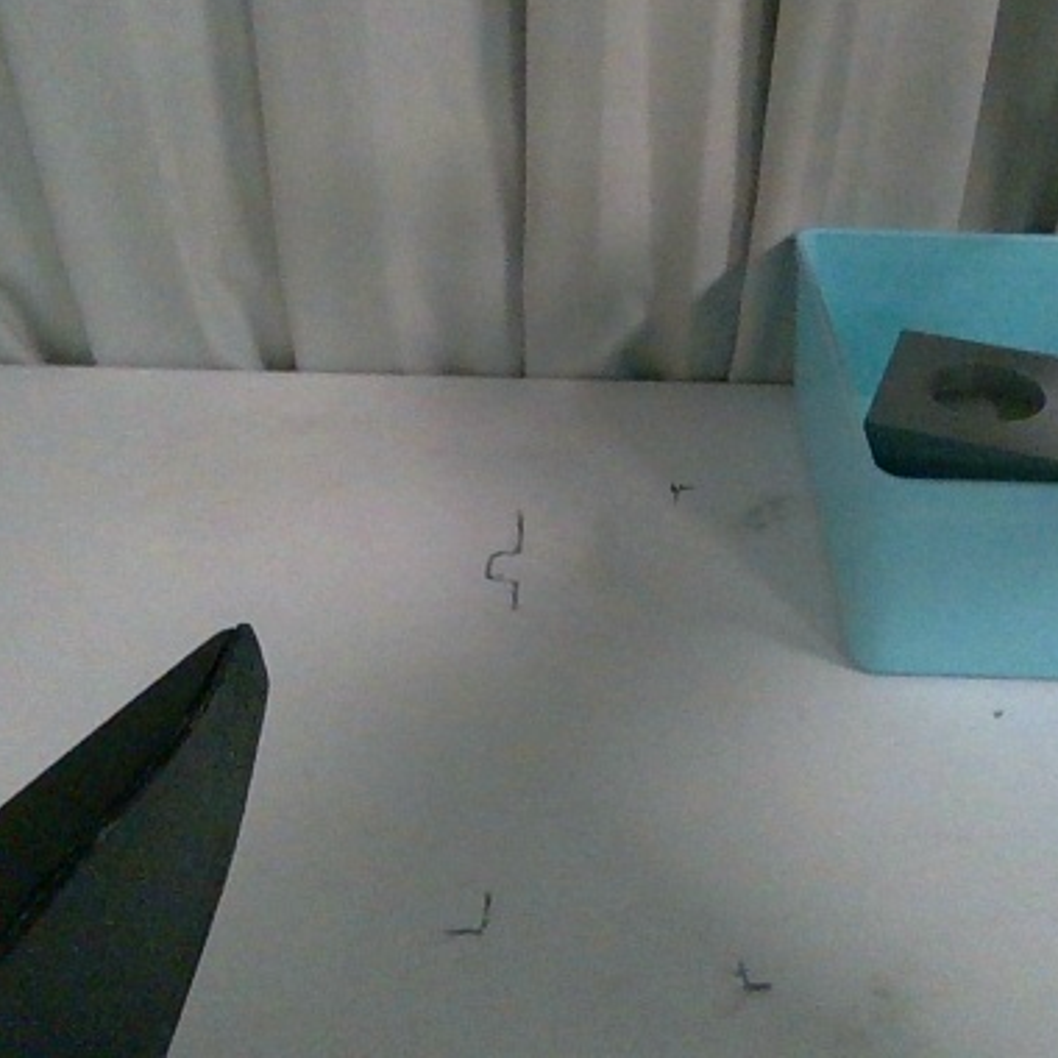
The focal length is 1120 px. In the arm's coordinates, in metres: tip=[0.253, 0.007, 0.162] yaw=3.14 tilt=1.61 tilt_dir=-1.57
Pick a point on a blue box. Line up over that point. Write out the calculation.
Blue box: at (961, 577)
Spot straight below the gripper: below the image
Gap right in the image ≈ 0.140 m
Gap up in the image ≈ 0.262 m
Image right, in the arm's axes = (cos(yaw), sin(yaw)) = (cos(3.14), sin(3.14)) = (-1.000, 0.002)
Image up, in the arm's axes = (-sin(yaw), cos(yaw)) = (-0.002, -1.000)
Move = gap right × image right + gap up × image up = 0.140 × (-1.000, 0.002) + 0.262 × (-0.002, -1.000) = (-0.141, -0.262) m
New position = tip + move = (0.253, 0.007) + (-0.141, -0.262) = (0.112, -0.255) m
Length of the move = √((-0.141)² + (-0.262)²) = 0.298 m
Lined up before the move (within 0.02 m)? 0.298 ≥ 0.02, so no
